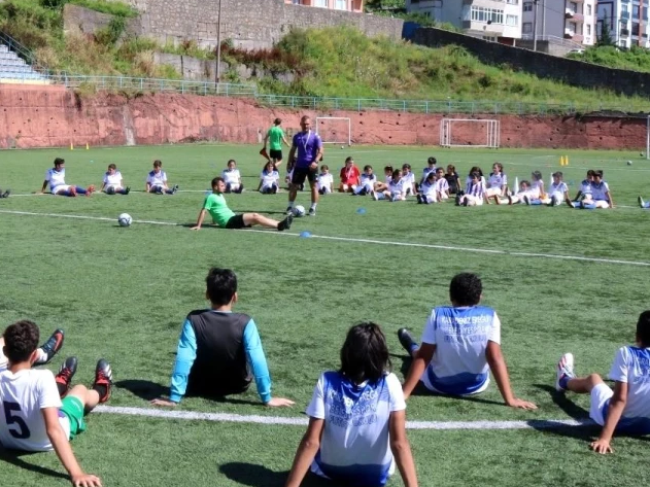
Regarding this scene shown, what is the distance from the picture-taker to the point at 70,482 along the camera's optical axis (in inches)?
226

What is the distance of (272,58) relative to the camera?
2771 inches

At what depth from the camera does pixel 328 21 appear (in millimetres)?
78518

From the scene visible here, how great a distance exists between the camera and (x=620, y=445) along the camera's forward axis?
22.4 ft

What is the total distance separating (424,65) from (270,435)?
72.5 meters

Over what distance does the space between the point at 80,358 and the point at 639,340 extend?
4.41 metres

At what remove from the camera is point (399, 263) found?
562 inches

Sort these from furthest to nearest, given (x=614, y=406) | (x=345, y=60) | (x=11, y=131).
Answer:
1. (x=345, y=60)
2. (x=11, y=131)
3. (x=614, y=406)

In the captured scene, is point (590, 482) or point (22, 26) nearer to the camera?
point (590, 482)

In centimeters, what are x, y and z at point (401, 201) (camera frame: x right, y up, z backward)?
(180, 102, -2481)

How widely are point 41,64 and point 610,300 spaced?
44.1 metres

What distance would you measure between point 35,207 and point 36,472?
15113 mm

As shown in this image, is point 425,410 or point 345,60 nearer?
point 425,410

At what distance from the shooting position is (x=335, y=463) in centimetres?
573

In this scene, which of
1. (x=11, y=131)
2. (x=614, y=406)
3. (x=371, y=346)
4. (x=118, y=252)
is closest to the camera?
(x=371, y=346)

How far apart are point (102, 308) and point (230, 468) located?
15.8 ft

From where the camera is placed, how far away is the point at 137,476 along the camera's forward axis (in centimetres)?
588

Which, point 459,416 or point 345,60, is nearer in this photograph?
point 459,416

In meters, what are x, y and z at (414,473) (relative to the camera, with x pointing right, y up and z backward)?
(0.47, -1.22, -5.57)

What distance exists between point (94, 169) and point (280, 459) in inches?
1041

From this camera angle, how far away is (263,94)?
61.6 m

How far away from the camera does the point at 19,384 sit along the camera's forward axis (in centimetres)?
588

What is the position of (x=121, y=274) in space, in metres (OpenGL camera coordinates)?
(-2.53, -0.39, -12.54)
